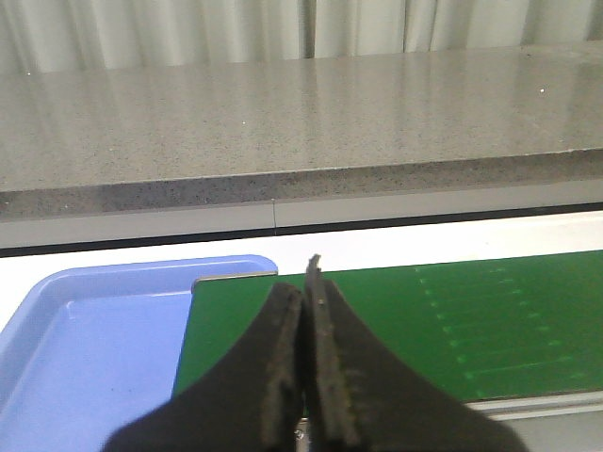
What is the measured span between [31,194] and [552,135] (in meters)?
0.675

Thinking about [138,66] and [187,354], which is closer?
[187,354]

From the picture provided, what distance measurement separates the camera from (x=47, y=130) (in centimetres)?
74.4

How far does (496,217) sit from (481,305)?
0.915ft

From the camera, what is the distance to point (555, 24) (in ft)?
3.903

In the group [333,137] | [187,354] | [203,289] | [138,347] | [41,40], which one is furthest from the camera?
[41,40]

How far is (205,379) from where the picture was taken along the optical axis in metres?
0.071

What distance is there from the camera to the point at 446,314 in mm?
380

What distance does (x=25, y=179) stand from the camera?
1.918 ft

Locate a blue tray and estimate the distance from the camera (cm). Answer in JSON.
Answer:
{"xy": [94, 358], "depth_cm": 44.4}

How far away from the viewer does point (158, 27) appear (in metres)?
1.094

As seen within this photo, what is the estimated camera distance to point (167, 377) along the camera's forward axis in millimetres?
420

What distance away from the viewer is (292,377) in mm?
84

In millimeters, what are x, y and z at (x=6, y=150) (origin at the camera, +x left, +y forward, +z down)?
(429, 675, -80)

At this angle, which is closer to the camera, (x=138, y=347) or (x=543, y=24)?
(x=138, y=347)

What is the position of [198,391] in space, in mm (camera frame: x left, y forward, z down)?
(15, 68, 27)

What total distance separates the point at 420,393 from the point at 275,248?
533mm

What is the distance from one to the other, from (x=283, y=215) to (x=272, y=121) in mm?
200
